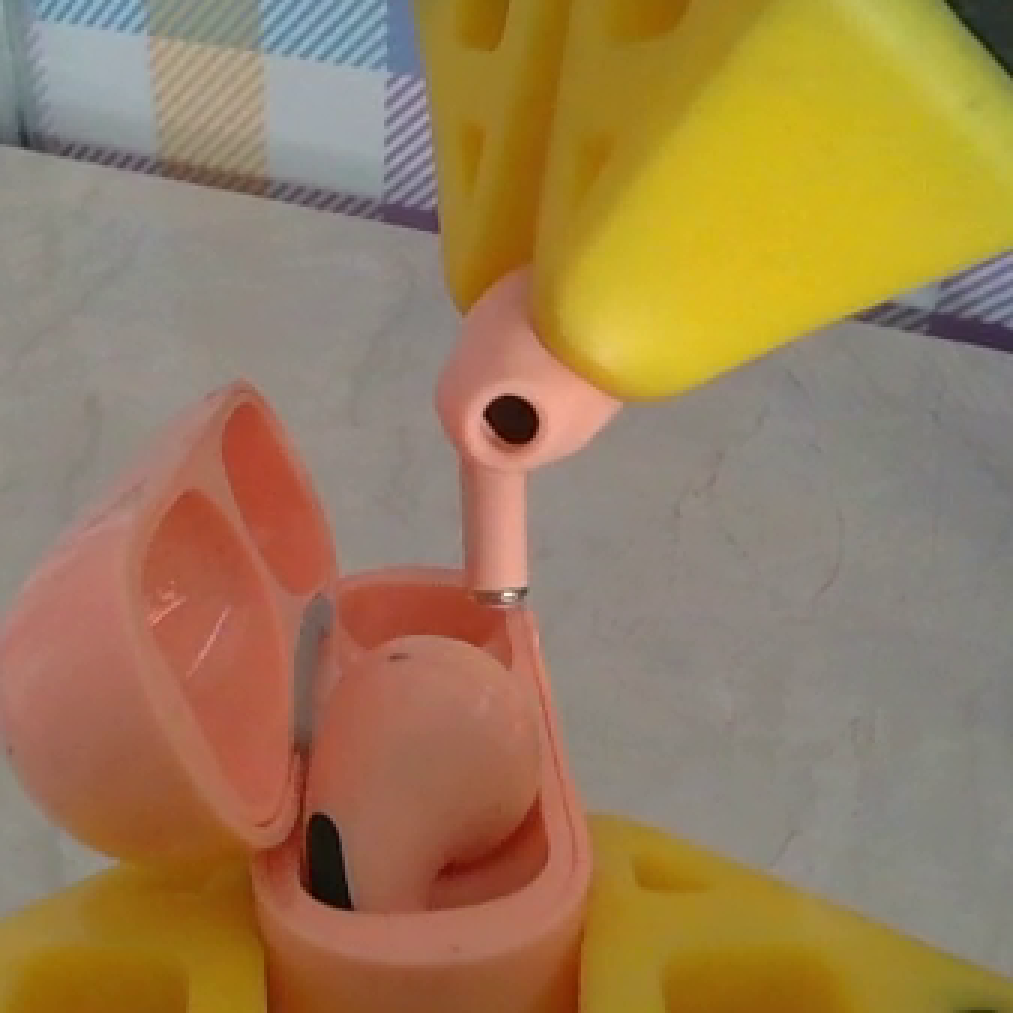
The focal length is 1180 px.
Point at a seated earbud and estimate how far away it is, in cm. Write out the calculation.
Pixel: (421, 774)
Edge pixels: (311, 765), (537, 787)
Apparent size = sqrt((537 - 311)^2 + (787 - 765)^2) = 227 px
Actual size: about 1.4 cm
Depth = focal length * actual size / apparent size = 1180 * 1.4 / 227 = 7.3 cm
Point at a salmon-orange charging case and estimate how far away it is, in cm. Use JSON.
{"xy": [181, 756], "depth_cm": 6.1}
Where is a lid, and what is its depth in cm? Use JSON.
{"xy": [148, 660], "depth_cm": 6.1}
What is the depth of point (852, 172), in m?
0.079
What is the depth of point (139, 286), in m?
0.654
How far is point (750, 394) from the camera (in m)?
0.582
